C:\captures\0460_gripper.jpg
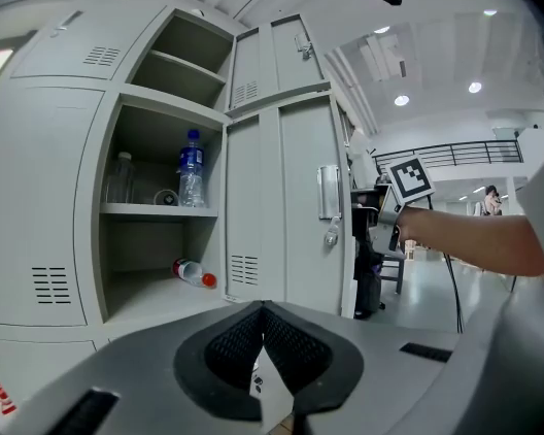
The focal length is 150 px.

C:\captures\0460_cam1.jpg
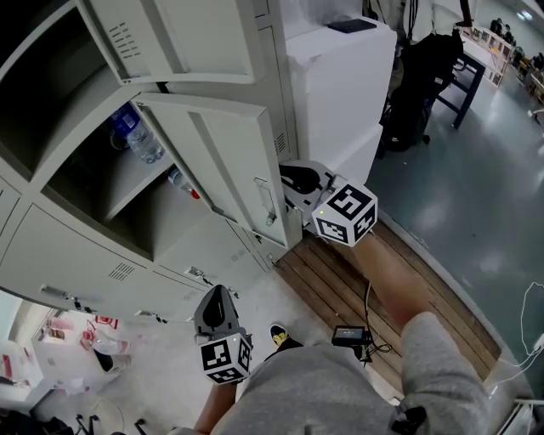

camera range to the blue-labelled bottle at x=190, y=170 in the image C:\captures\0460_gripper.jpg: 370 mm
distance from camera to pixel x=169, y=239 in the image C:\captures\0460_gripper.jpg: 555 mm
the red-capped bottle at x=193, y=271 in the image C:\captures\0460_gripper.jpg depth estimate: 423 mm
